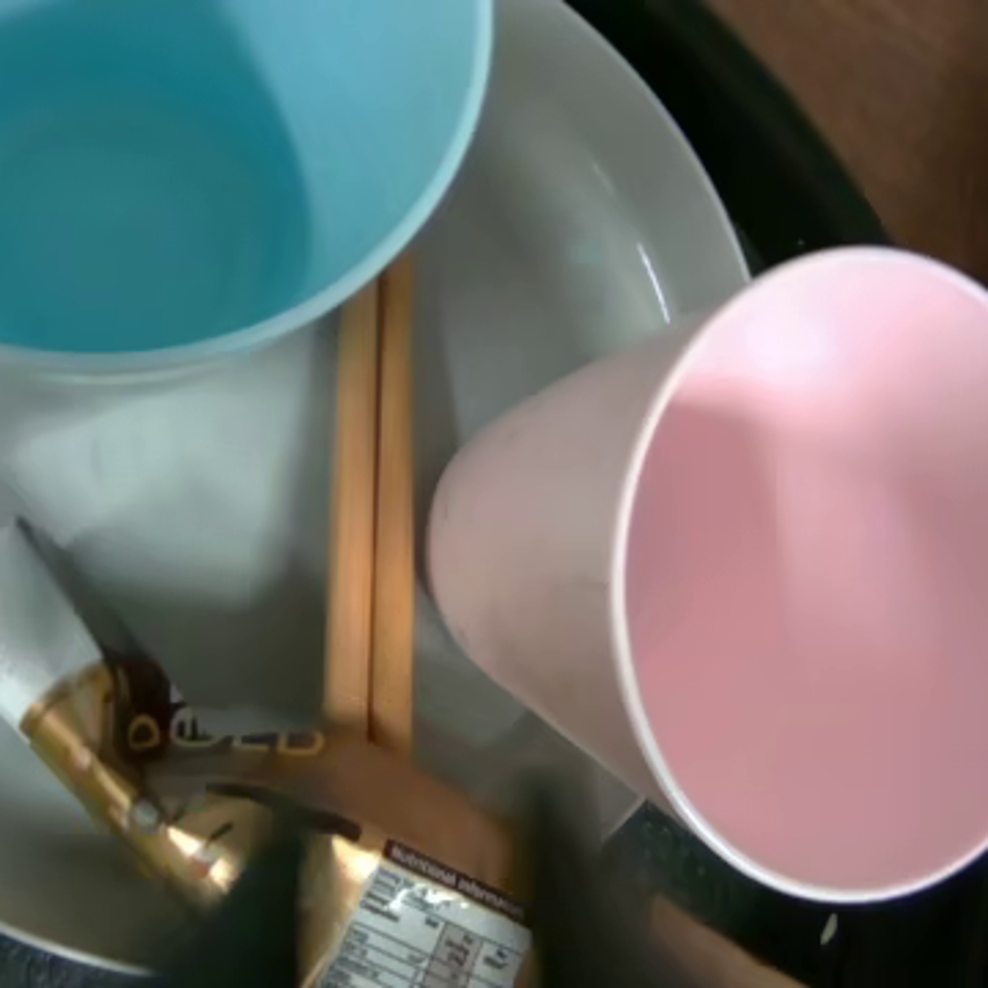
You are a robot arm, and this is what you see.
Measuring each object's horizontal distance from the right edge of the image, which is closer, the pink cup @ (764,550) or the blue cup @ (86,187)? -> the pink cup
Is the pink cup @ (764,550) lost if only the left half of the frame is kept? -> yes
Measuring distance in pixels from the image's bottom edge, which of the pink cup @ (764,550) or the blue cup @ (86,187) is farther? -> the blue cup
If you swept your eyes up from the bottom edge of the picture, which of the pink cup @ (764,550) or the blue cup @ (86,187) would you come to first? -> the pink cup
